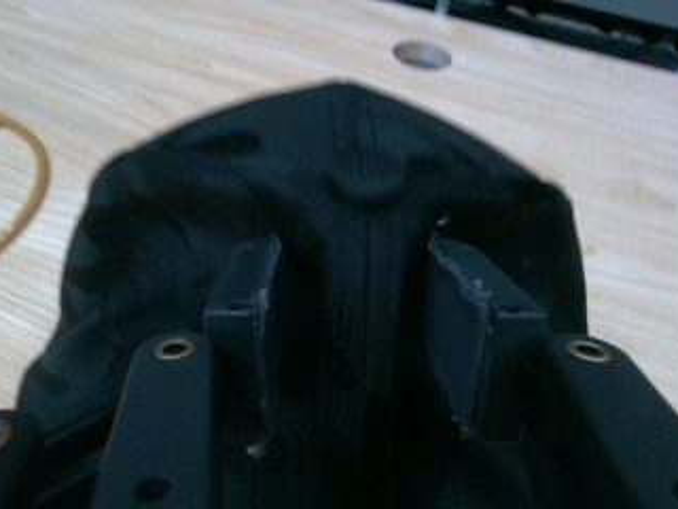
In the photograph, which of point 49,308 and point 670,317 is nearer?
point 49,308

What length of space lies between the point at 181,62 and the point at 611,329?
335 mm

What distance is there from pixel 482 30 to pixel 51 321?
0.426 metres

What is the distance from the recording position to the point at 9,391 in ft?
0.578

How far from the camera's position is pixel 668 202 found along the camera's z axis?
0.992 ft

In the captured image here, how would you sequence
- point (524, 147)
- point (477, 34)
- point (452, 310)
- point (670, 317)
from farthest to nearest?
1. point (477, 34)
2. point (524, 147)
3. point (670, 317)
4. point (452, 310)

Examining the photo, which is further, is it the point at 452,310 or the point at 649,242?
the point at 649,242

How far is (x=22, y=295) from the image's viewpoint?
204 mm

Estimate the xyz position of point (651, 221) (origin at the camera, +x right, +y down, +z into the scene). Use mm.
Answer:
(187, -20, 289)

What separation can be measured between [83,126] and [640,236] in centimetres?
34.8

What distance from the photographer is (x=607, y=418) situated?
57 mm

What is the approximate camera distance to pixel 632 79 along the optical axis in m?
0.402

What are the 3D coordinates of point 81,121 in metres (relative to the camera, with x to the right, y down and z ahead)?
(-0.169, -0.087, 0.289)

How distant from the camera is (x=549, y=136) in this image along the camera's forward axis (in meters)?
0.335

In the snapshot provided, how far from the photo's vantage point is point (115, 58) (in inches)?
13.52

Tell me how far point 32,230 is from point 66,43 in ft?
0.676

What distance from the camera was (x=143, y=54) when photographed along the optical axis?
1.149ft
